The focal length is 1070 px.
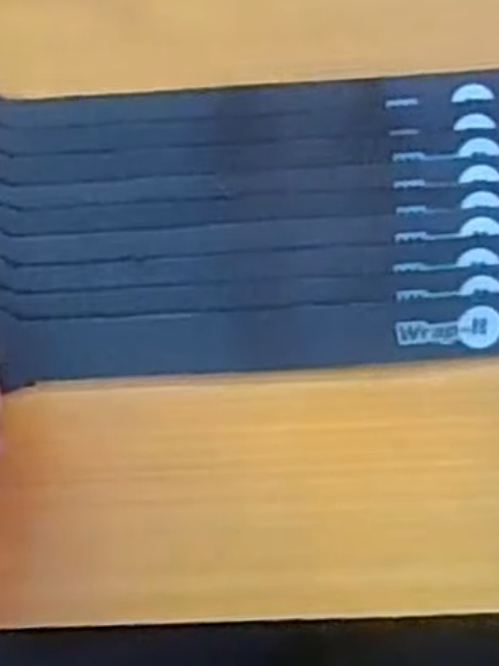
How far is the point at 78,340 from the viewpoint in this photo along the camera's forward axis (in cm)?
31.7

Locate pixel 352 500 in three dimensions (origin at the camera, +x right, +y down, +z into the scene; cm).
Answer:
(3.1, 5.1, 32.5)

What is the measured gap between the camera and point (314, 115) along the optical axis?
309 millimetres

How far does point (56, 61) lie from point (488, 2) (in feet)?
0.407

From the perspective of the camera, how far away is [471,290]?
0.308 metres

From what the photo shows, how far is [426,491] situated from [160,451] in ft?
0.267

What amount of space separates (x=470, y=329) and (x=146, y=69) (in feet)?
0.394

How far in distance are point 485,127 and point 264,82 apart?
0.210 feet

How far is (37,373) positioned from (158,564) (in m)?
0.071

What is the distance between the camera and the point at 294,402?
323 mm

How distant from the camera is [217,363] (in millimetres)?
317

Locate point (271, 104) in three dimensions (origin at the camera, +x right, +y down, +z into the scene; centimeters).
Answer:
(0.6, -6.6, 31.1)

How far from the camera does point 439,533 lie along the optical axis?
0.323m

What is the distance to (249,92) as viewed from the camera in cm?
31.2

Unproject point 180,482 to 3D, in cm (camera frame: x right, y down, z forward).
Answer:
(-2.1, 4.6, 32.8)

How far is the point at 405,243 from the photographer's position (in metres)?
0.307

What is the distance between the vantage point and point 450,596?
1.069 ft

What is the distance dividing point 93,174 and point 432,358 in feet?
0.374
